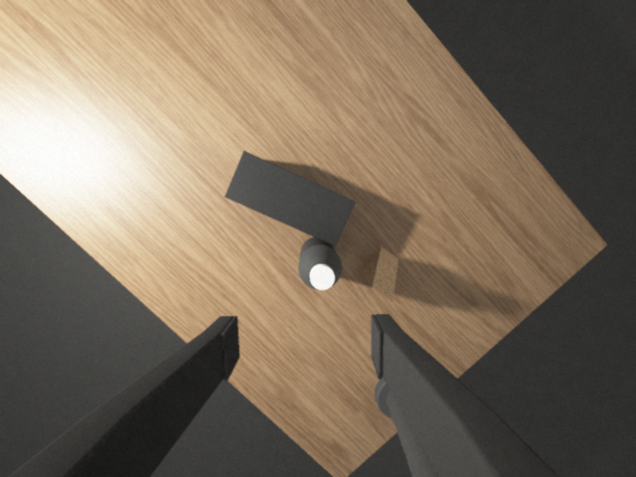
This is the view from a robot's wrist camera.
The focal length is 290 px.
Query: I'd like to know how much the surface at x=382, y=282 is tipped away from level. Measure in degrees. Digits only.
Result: 57
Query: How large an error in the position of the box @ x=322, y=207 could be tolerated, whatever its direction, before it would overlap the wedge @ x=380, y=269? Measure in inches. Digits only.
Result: 3.2
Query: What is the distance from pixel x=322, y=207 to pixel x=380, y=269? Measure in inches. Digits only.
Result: 5.8
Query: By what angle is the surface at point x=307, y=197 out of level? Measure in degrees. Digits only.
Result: 0
